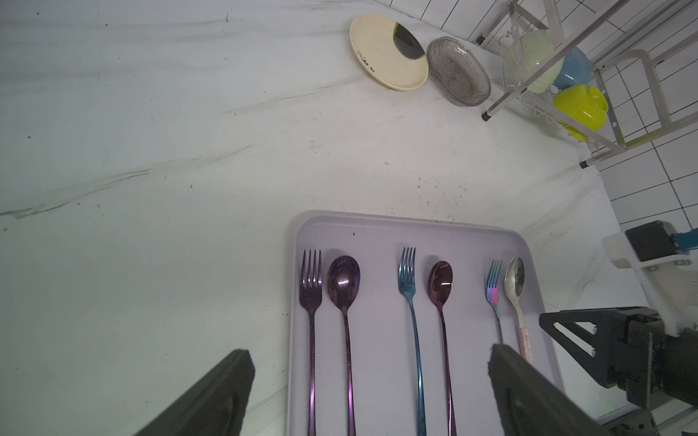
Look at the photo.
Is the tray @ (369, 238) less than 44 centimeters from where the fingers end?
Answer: yes
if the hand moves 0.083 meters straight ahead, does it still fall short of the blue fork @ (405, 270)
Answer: yes
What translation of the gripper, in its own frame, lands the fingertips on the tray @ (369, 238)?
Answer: 2.0 centimeters right, 7.6 centimeters down, 20.5 centimeters forward
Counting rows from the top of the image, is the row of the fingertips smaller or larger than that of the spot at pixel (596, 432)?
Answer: smaller
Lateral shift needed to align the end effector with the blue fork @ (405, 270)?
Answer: 6.6 centimeters right
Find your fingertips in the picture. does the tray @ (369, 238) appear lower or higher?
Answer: higher
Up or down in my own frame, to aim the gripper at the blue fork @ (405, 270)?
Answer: down
